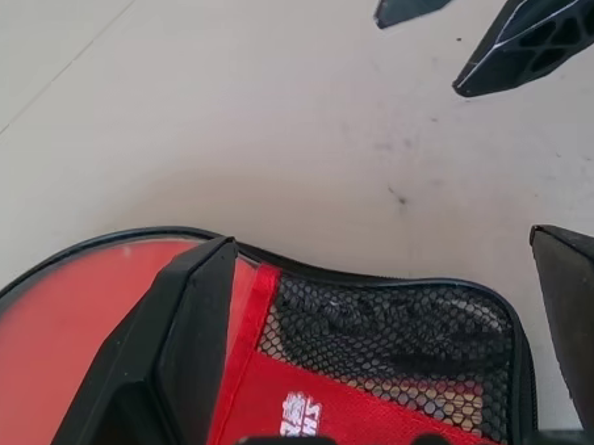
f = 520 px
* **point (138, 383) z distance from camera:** 7.8 centimetres
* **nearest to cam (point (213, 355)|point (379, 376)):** point (213, 355)
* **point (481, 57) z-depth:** 17.5 centimetres
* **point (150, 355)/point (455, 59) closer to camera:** point (150, 355)
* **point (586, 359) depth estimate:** 8.9 centimetres
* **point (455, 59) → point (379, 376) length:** 27.6 centimetres
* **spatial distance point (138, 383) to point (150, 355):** 0.5 centimetres
